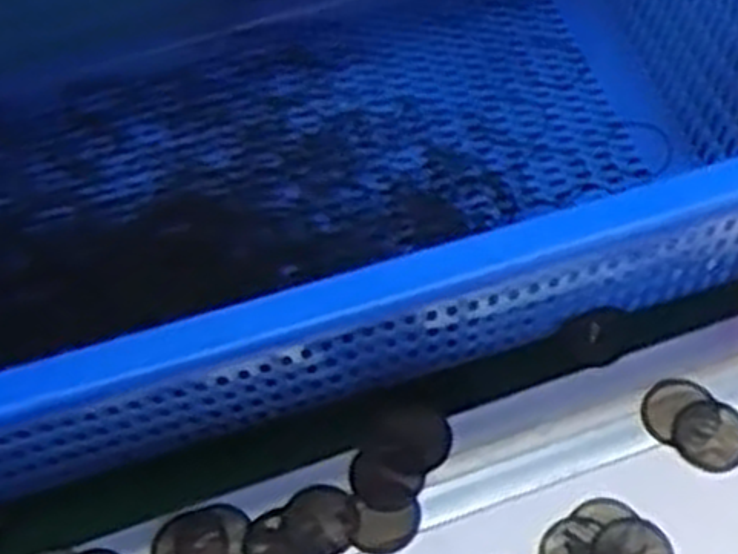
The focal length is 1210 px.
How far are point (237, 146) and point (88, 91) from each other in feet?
0.27

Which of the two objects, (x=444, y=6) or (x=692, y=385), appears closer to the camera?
(x=692, y=385)

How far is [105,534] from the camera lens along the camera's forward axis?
44.3 cm

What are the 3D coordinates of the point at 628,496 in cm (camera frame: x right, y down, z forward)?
(9.2, 7.7, 43.3)

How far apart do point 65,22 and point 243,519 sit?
25.7cm

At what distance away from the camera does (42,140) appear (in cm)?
55.7

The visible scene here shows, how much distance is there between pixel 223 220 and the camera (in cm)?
51.2

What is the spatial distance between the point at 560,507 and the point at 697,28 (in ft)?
0.67

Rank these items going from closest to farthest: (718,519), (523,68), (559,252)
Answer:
(559,252) < (718,519) < (523,68)

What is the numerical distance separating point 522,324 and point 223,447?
0.391 feet

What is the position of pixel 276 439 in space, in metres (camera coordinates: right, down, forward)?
(-0.034, 0.060, 0.457)

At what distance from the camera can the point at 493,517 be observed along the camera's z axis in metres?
0.43

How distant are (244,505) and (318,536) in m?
0.03

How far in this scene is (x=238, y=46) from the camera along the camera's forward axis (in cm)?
57.7

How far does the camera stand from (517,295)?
41.8 cm

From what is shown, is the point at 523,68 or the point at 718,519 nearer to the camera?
the point at 718,519

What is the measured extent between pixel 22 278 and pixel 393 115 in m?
0.18

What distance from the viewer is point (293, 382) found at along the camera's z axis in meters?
0.43

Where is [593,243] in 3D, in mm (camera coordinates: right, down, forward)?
(68, -10, 364)

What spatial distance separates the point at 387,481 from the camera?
1.479 feet

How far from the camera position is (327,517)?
0.44 metres

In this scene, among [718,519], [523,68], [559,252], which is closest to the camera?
[559,252]

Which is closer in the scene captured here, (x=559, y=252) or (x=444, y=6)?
(x=559, y=252)
